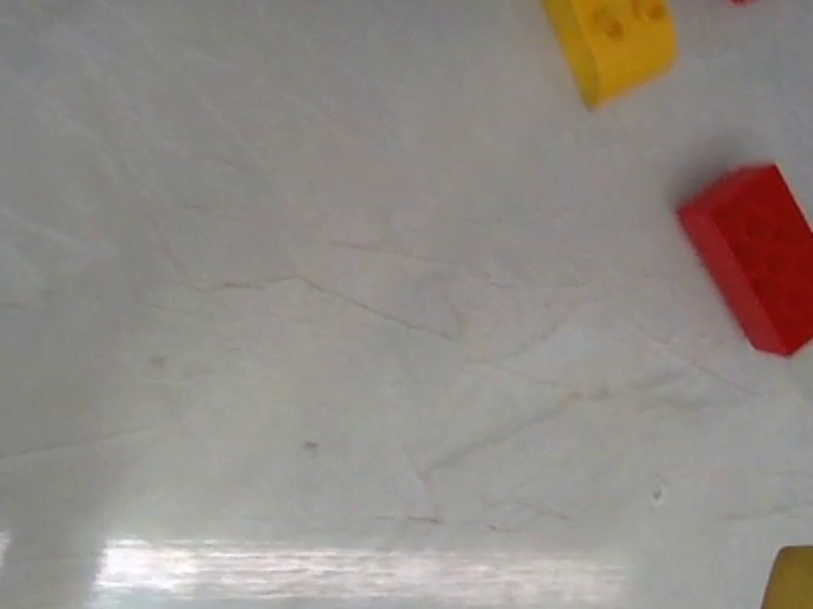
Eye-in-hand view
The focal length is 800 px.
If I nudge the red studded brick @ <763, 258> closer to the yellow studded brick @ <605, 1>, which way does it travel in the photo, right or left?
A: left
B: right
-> A
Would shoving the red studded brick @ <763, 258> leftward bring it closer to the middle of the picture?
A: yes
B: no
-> A
